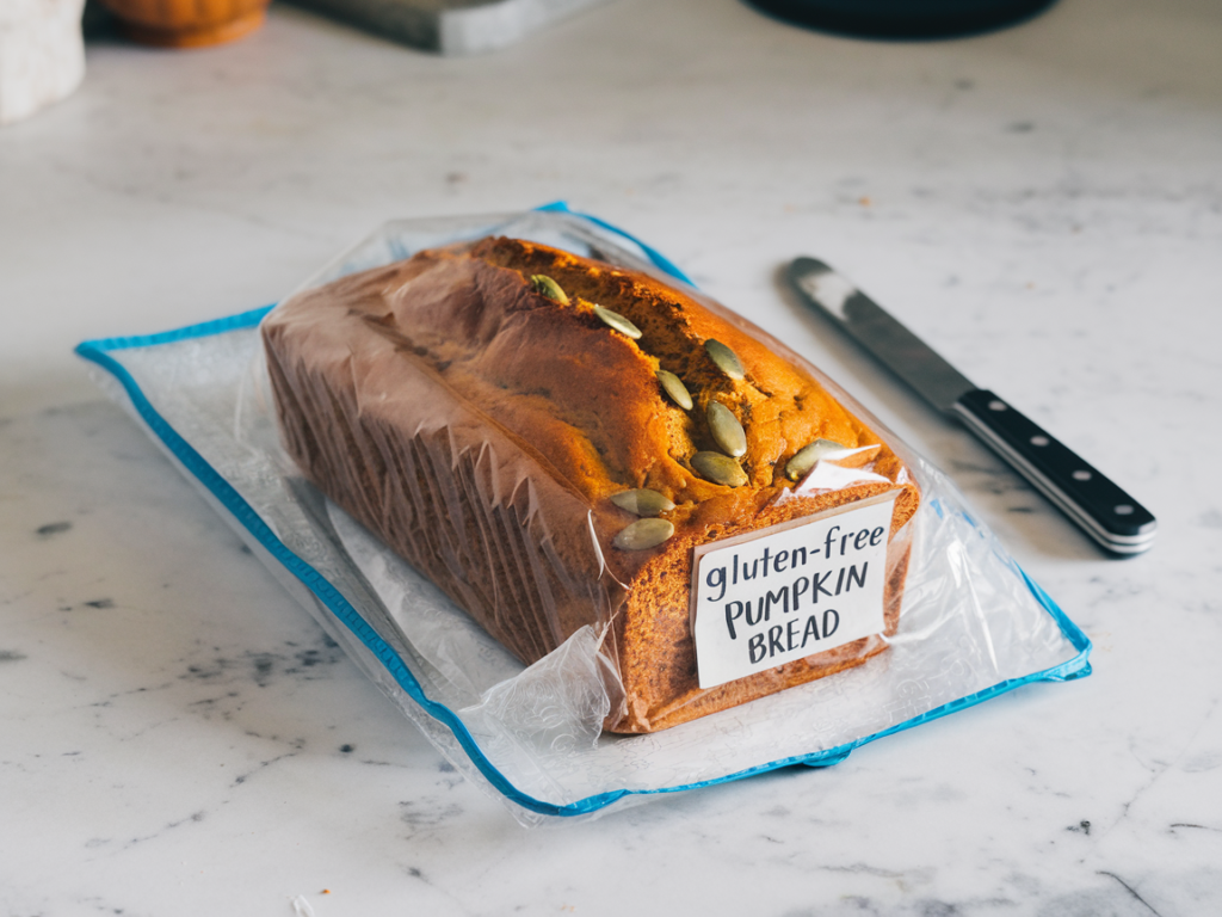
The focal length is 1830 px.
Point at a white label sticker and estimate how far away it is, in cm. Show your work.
Position in the image: (790, 591)
Edges: (697, 642), (889, 529)
Size in the image = sqrt((889 - 697)^2 + (642 - 529)^2) = 223 px
Actual size: about 6.5 cm
Depth = focal length * actual size / size in the image = 1830 * 6.5 / 223 = 53.3 cm
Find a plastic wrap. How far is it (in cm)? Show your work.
Position in the image: (571, 681)
Edges: (87, 351), (1077, 674)
Size in the image = sqrt((1077 - 87)^2 + (674 - 351)^2) = 1041 px
Actual size: about 31.8 cm
Depth = focal length * actual size / size in the image = 1830 * 31.8 / 1041 = 55.9 cm
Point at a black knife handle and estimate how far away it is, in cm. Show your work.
Position in the image: (1060, 474)
Edges: (962, 397), (1148, 546)
Size in the image = sqrt((1148 - 962)^2 + (546 - 397)^2) = 238 px
Actual size: about 8.1 cm
Depth = focal length * actual size / size in the image = 1830 * 8.1 / 238 = 62.3 cm
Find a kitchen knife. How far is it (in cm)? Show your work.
Position in the image: (982, 412)
Edges: (792, 265), (1148, 545)
Size in the image = sqrt((1148 - 792)^2 + (545 - 265)^2) = 453 px
Actual size: about 16.0 cm
Depth = focal length * actual size / size in the image = 1830 * 16.0 / 453 = 64.6 cm
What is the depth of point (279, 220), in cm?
83.3
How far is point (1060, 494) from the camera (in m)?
0.62
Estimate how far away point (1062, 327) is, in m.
0.75
